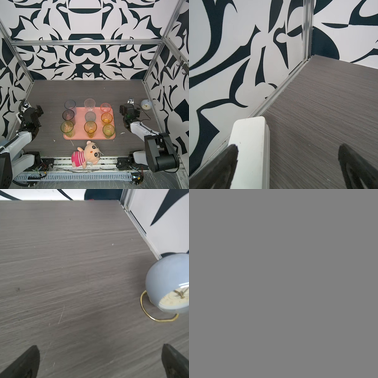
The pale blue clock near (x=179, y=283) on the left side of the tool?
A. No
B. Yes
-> A.
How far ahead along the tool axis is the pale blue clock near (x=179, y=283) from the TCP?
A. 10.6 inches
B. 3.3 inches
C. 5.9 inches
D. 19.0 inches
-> B.
